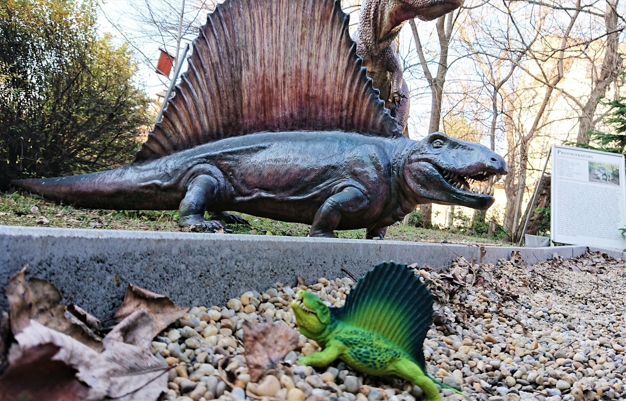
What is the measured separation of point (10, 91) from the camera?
14.1 ft

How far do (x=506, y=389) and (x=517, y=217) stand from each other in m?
12.0

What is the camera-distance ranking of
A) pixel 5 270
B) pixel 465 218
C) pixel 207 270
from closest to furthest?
pixel 5 270 → pixel 207 270 → pixel 465 218

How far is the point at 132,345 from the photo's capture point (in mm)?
1119

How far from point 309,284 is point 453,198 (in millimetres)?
1432

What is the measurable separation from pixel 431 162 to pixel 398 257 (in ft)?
2.70

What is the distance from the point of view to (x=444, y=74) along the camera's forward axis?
13.4 metres

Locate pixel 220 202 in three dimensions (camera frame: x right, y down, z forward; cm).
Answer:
(-67, 1, 322)

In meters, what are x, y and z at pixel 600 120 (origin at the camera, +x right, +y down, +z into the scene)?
(7.56, -2.12, 11.75)

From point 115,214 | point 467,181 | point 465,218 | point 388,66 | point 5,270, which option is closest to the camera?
point 5,270

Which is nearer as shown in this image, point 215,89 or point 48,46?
point 215,89

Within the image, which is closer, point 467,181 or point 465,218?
point 467,181

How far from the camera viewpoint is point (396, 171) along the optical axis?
3107 mm

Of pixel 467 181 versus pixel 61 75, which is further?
pixel 61 75

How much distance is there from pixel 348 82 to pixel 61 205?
2435 millimetres

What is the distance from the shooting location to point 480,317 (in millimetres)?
2318

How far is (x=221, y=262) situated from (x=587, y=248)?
6.25 meters

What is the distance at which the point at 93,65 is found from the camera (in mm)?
4984

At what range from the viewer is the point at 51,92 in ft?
15.1

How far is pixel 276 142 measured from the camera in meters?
3.19

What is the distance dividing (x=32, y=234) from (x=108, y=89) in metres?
4.51

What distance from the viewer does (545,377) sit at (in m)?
1.67

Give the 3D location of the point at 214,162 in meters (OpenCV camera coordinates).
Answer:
(-0.70, -0.27, 3.19)
